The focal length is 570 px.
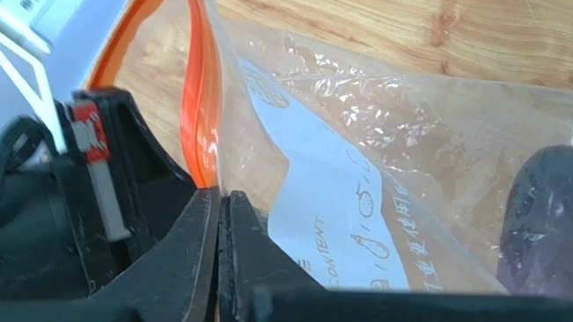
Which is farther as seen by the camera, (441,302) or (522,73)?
(522,73)

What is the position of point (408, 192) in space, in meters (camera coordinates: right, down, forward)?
(0.080, 0.020, 0.392)

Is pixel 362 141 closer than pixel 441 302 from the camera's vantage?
No

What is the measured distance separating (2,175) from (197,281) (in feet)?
0.446

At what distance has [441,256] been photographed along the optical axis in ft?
1.225

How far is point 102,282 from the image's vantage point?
0.190 m

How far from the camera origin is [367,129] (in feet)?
1.359

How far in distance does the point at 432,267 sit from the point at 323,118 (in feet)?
0.429

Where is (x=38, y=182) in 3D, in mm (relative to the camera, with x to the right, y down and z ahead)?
(-88, 8, 192)

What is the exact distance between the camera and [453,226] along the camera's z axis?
37.5 cm

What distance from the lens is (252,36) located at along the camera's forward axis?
484mm

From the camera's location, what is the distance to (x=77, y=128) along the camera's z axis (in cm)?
18.1

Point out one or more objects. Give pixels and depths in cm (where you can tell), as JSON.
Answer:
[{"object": "zip strip", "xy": [198, 111]}, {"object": "eggplant", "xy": [559, 216], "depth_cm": 34.9}]

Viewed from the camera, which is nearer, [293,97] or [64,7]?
[64,7]

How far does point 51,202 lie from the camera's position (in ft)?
0.625

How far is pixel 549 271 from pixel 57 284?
0.276 metres

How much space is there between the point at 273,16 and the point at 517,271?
0.271 m

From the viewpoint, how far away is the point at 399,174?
39.7 cm
